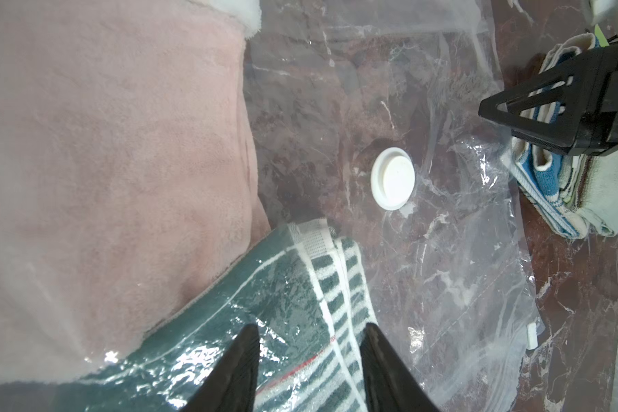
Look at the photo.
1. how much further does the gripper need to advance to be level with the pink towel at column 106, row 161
3.9 centimeters forward.
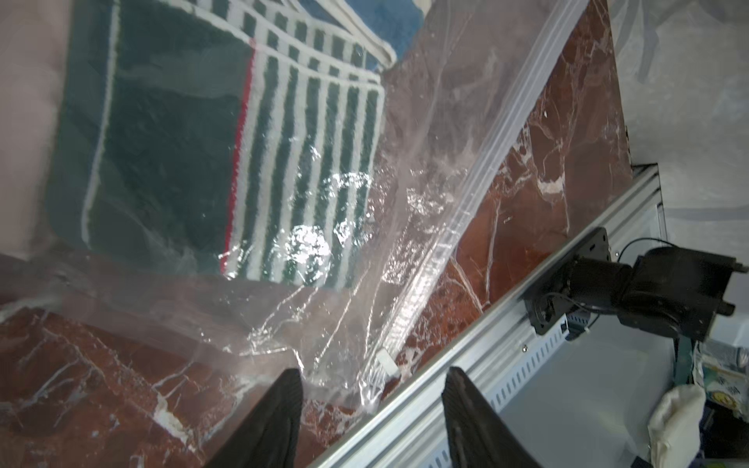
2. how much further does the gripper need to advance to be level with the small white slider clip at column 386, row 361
12.9 centimeters forward.
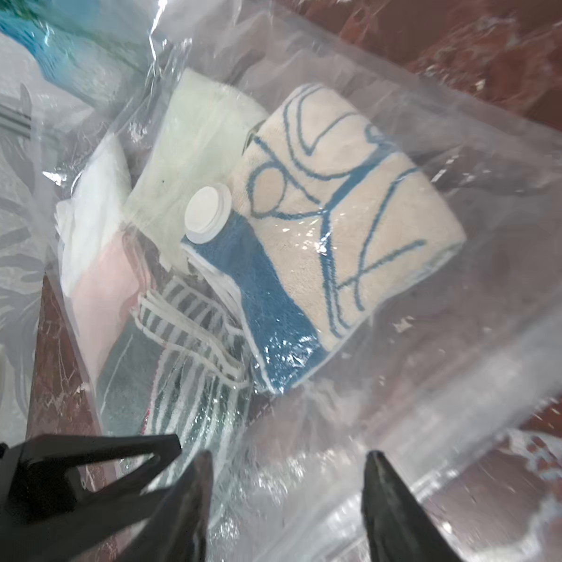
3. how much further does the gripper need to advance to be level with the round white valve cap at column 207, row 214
21.1 centimeters forward.
